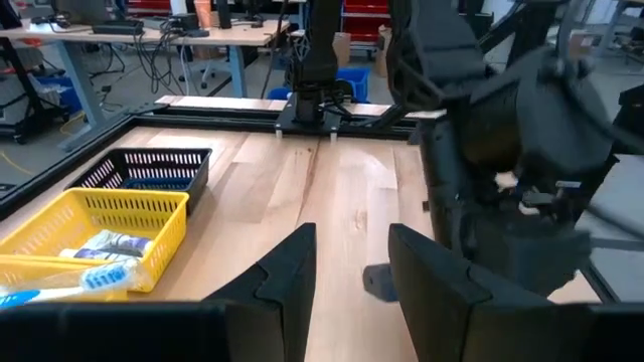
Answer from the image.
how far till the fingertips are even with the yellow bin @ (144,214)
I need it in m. 0.266
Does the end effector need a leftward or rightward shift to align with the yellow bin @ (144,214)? left
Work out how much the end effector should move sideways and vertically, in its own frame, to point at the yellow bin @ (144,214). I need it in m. left by 0.234 and down by 0.117
